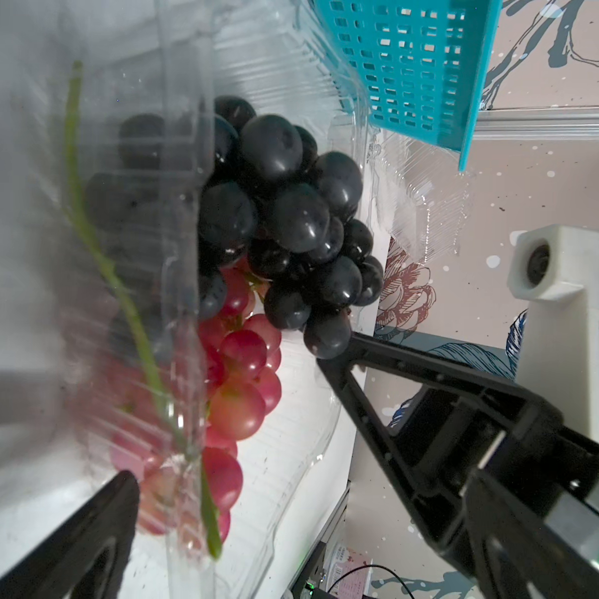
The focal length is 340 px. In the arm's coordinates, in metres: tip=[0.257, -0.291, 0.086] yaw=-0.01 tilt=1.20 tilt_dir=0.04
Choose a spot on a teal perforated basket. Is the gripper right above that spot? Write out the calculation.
Teal perforated basket: pixel (416, 46)
Spot straight below the gripper: (113, 414)
Offset right in the picture ≈ 0.185 m
Offset up in the picture ≈ 0.129 m
Picture right, in the arm's axes = (cos(yaw), sin(yaw)) = (cos(-0.01), sin(-0.01)) = (1.000, -0.010)
Picture up, in the arm's axes = (-sin(yaw), cos(yaw)) = (0.010, 1.000)
Move = offset right * picture right + offset up * picture up = 0.185 * (1.000, -0.010) + 0.129 * (0.010, 1.000) = (0.186, 0.127) m
New position = tip + move = (0.257, -0.291) + (0.186, 0.127) = (0.443, -0.164) m
Distance to move = sqrt(0.186^2 + 0.127^2) = 0.225 m
Lined up (within 0.02 m)? 0.225 >= 0.02, so no
